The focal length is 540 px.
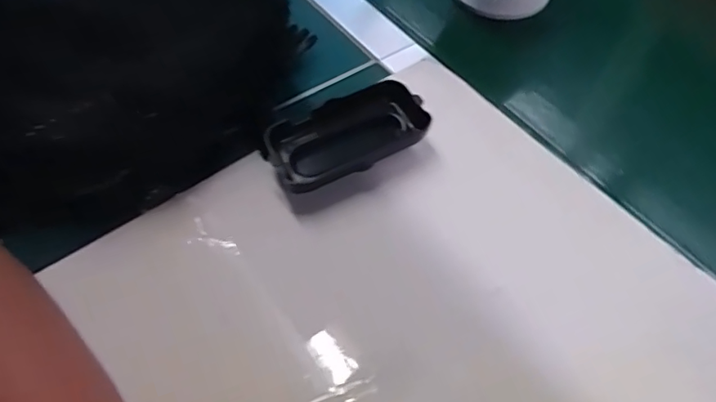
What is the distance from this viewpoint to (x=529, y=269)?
34.7 centimetres

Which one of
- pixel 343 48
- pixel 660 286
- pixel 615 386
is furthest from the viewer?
pixel 343 48

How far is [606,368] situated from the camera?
0.308m

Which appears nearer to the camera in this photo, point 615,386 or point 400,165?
point 615,386

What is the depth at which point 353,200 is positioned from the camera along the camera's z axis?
0.364 metres

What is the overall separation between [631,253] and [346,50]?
0.877 feet

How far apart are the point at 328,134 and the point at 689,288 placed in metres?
0.251

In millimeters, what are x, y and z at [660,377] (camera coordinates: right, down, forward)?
(171, 100, 301)

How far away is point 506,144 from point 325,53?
0.549 feet

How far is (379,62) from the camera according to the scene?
44.2 cm

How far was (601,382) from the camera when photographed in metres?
0.302

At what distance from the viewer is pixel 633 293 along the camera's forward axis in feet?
1.091

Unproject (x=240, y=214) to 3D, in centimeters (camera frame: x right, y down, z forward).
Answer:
(-7.8, 0.9, 35.5)

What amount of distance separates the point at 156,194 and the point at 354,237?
13.7 centimetres

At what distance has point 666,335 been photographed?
31.6 cm

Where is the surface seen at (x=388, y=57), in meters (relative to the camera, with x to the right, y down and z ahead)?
(0.026, -0.121, 0.452)

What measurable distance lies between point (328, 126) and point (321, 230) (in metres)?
0.075

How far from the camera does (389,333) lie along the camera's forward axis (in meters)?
0.325

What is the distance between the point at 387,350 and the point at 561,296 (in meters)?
0.116

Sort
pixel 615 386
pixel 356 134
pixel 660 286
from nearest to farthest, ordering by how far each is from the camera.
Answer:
pixel 615 386, pixel 660 286, pixel 356 134

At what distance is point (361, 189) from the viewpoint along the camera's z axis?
366mm

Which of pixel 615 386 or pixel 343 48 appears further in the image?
pixel 343 48

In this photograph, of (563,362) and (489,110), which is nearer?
(563,362)
